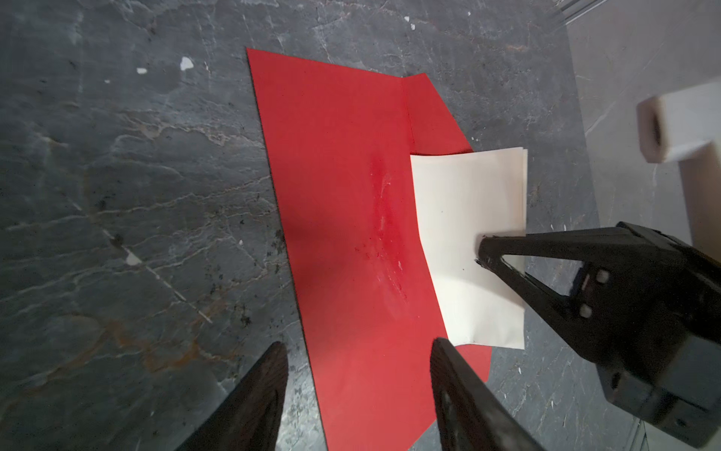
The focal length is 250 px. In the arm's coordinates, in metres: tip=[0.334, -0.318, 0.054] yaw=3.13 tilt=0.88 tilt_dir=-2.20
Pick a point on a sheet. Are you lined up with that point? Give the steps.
Sheet: at (469, 188)
Spot straight below the gripper: (312, 338)
Offset right in the picture ~ 0.102 m
Offset up in the picture ~ 0.082 m
Picture right, in the arm's axes = (cos(yaw), sin(yaw)) = (cos(3.13), sin(3.13)) = (-1.000, 0.012)
Picture up, in the arm's axes = (-sin(yaw), cos(yaw)) = (-0.012, -1.000)
Move = offset right * picture right + offset up * picture up = 0.102 * (-1.000, 0.012) + 0.082 * (-0.012, -1.000) = (-0.103, -0.081) m
New position = tip + move = (0.334, -0.318) + (-0.103, -0.081) = (0.231, -0.399) m
Distance to move = sqrt((-0.103)**2 + (-0.081)**2) = 0.131 m
Lined up (within 0.02 m)? 0.131 >= 0.02, so no
